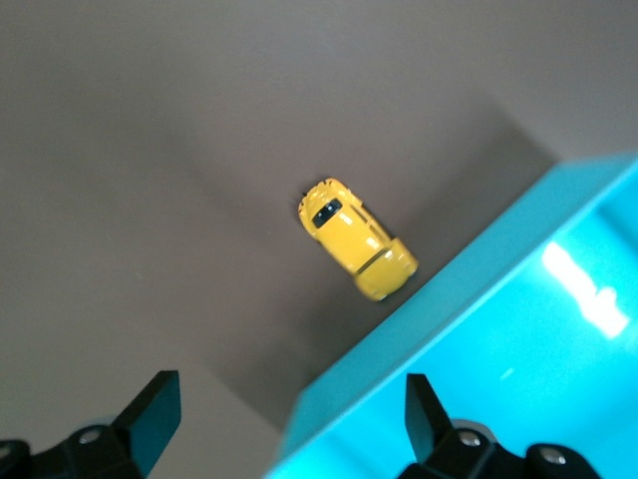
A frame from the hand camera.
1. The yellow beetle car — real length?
~10.5 cm
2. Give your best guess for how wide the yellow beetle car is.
~4.3 cm
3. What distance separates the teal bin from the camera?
~32.9 cm
